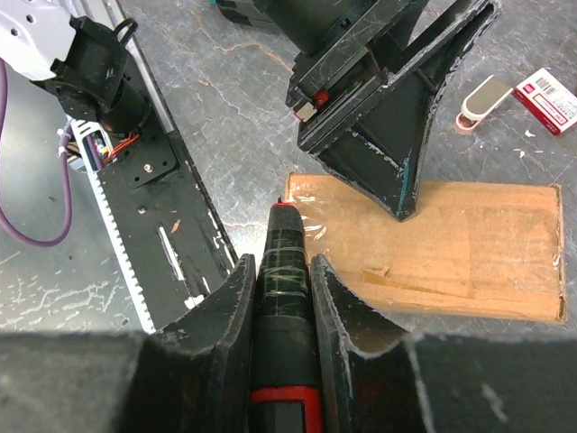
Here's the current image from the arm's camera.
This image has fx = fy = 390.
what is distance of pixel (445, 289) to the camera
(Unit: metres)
I'd estimate 0.224 m.
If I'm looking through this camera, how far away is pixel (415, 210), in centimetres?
It's roughly 23.0 cm from the lens.
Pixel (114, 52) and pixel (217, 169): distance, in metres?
Around 0.164 m, point to point.
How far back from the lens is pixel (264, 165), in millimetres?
Roughly 469 mm from the viewpoint.
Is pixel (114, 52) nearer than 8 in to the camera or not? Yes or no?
No.
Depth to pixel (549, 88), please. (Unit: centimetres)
41.7 cm.
